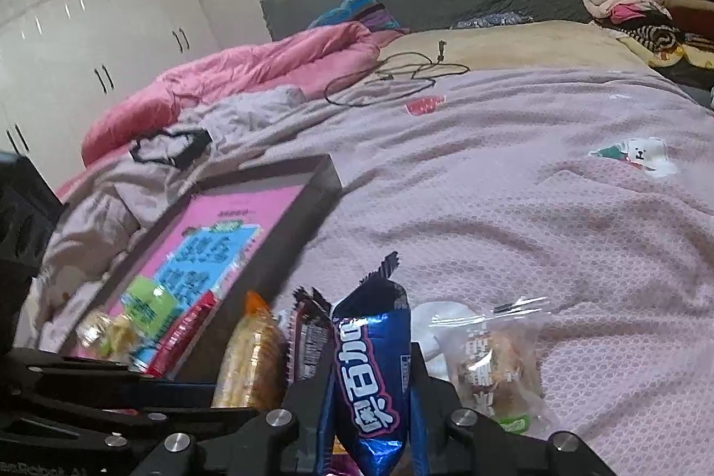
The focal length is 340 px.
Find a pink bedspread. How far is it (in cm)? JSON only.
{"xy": [316, 56], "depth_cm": 84.6}
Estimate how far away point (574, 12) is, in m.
1.151
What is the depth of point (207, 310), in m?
0.206
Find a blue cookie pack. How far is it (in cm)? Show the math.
Pixel: (371, 324)
Edge pixels: (337, 373), (409, 371)
Size in the image = √((409 - 337)² + (373 - 371)²) = 72 px
Real size ≈ 2.1 cm
Depth = focal length · real size / size in the image = 340 · 2.1 / 72 = 9.9 cm
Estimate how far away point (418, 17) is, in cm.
155.7
